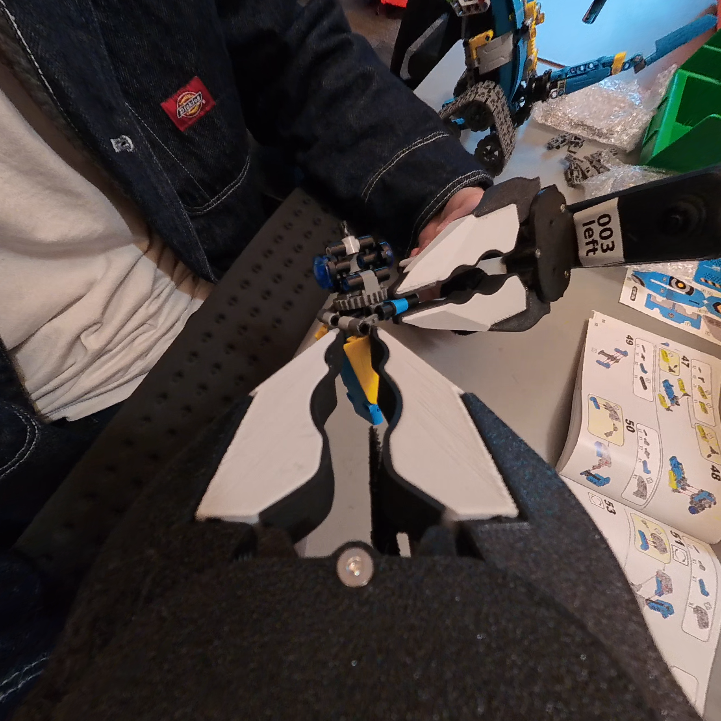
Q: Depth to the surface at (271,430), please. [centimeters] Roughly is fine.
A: 8
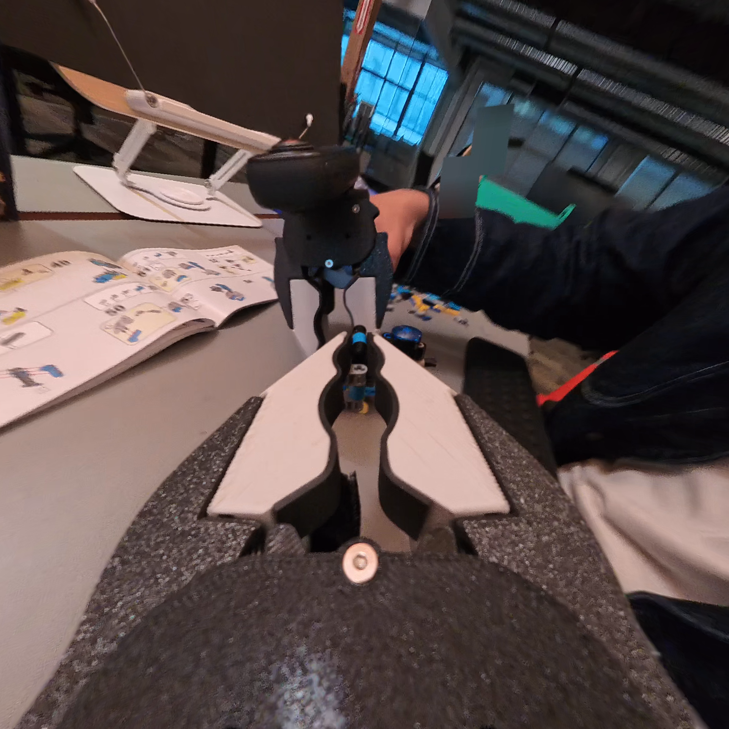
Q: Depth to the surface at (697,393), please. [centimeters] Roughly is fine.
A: 27
